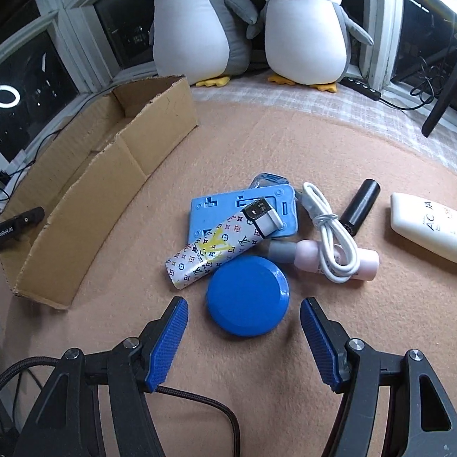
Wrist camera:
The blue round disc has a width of 49 millimeters.
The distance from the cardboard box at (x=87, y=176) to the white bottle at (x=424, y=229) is 252 millimeters.
